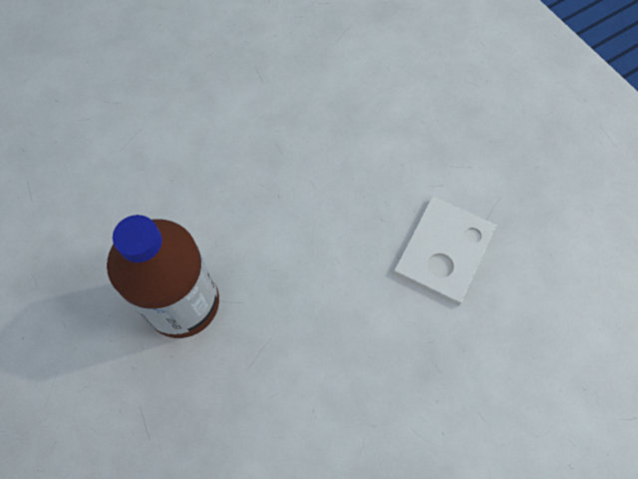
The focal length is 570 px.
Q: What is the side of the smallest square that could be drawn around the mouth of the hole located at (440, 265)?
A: 2.4 cm
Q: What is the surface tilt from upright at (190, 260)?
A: 35 degrees
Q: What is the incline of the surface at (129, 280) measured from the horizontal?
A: 54 degrees
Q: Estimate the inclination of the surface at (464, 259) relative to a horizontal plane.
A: 0 degrees
